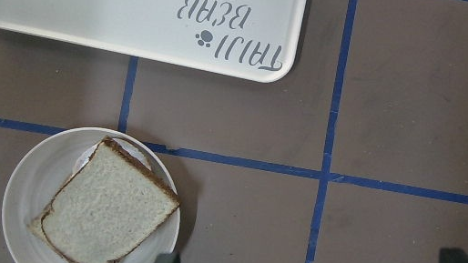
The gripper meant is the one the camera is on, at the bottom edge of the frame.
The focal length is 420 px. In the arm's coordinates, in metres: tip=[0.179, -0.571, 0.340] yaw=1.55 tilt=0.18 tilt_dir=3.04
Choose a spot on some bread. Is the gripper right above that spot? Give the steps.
Bread: at (113, 203)
Going straight down, the gripper lands at: (283, 176)
Error right in the image: about -0.186 m
Error up in the image: about -0.021 m
Image right, in the arm's axes = (cos(yaw), sin(yaw)) = (cos(1.55), sin(1.55)) = (0.021, 1.000)
Image up, in the arm's axes = (-sin(yaw), cos(yaw)) = (-1.000, 0.021)
Move = error right * image right + error up * image up = -0.186 * (0.021, 1.000) + (-0.021) * (-1.000, 0.021) = (0.017, -0.186) m
New position = tip + move = (0.179, -0.571) + (0.017, -0.186) = (0.196, -0.757) m
Length of the move = sqrt(0.017^2 + (-0.186)^2) = 0.187 m
Lined up (within 0.02 m)? 0.187 >= 0.02, so no
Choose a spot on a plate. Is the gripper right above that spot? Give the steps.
Plate: at (44, 168)
Going straight down, the gripper lands at: (283, 176)
Error right in the image: about -0.276 m
Error up in the image: about 0.015 m
Image right, in the arm's axes = (cos(yaw), sin(yaw)) = (cos(1.55), sin(1.55)) = (0.021, 1.000)
Image up, in the arm's axes = (-sin(yaw), cos(yaw)) = (-1.000, 0.021)
Move = error right * image right + error up * image up = -0.276 * (0.021, 1.000) + 0.015 * (-1.000, 0.021) = (-0.021, -0.276) m
New position = tip + move = (0.179, -0.571) + (-0.021, -0.276) = (0.158, -0.847) m
Length of the move = sqrt((-0.021)^2 + (-0.276)^2) = 0.277 m
Lined up (within 0.02 m)? 0.277 >= 0.02, so no
